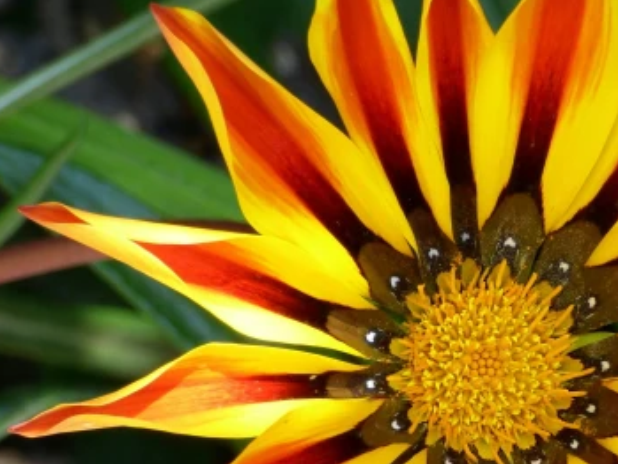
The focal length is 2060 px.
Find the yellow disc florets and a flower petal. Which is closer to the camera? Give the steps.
Yellow disc florets: pixel (486, 362), depth ~ 19.6 cm
Flower petal: pixel (448, 43), depth ~ 17.5 cm
Compare the depths: 17.5 < 19.6
Closer: flower petal
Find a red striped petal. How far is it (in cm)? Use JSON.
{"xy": [551, 71], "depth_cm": 17.7}
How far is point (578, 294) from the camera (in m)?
0.199
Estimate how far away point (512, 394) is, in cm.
19.6
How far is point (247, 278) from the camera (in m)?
0.177
